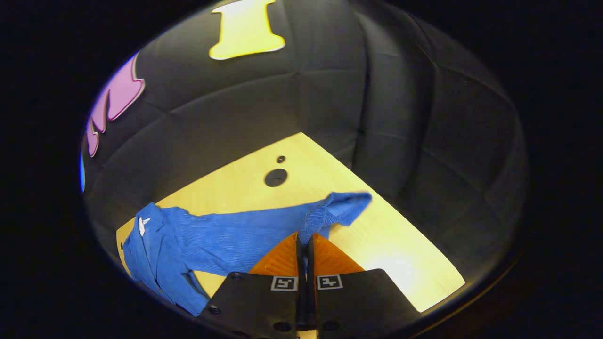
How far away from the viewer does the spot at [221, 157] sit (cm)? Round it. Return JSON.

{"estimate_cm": 37}

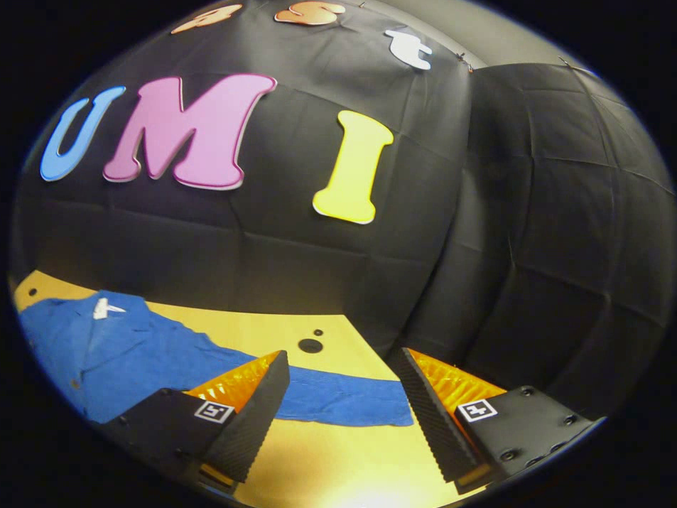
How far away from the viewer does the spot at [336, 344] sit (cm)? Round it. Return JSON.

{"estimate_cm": 29}

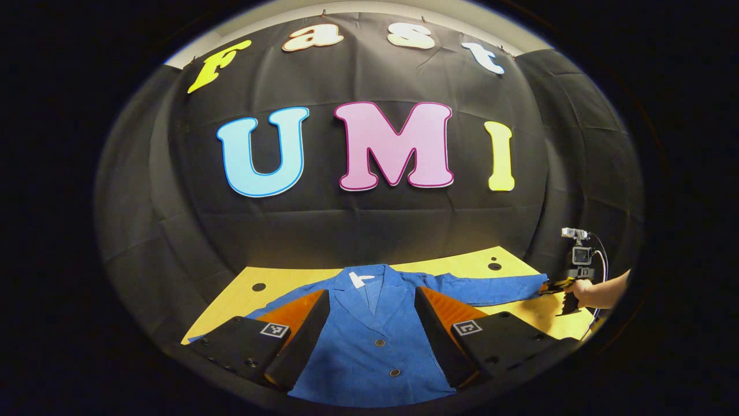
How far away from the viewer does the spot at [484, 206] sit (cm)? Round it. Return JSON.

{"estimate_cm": 61}

